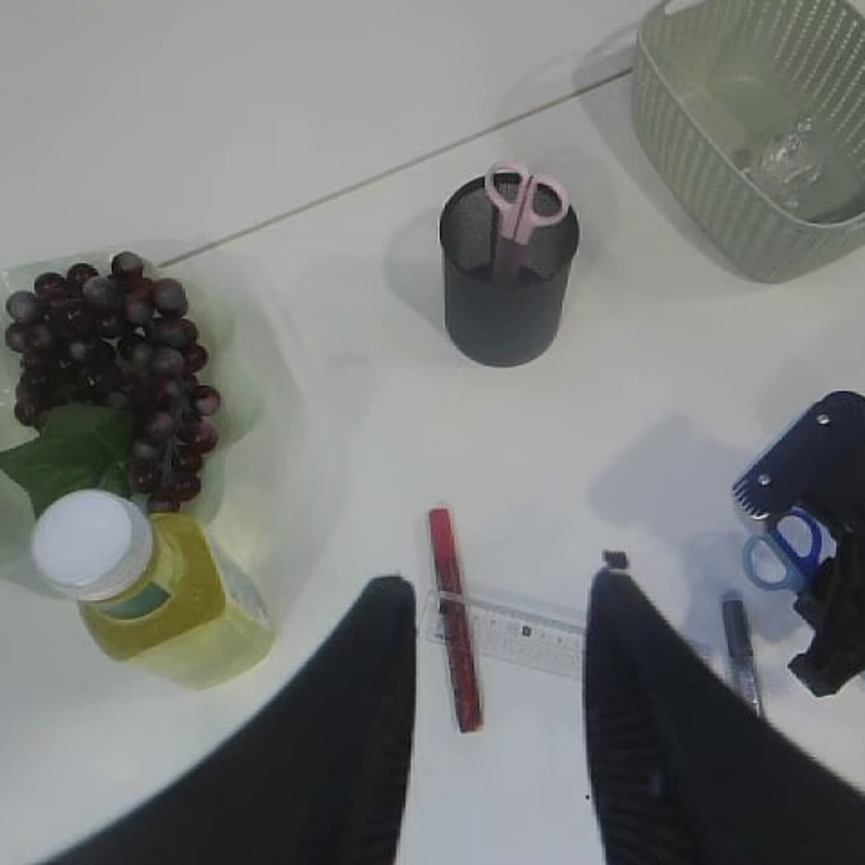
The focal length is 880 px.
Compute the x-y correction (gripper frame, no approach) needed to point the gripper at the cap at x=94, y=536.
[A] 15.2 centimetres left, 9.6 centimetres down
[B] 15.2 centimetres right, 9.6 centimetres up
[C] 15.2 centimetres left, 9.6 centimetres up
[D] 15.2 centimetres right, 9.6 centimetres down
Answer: [A]
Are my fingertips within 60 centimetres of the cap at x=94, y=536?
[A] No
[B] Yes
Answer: [B]
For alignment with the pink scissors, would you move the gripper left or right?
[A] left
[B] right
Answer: [B]
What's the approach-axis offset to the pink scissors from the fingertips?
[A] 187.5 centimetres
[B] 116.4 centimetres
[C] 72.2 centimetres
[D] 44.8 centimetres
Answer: [D]
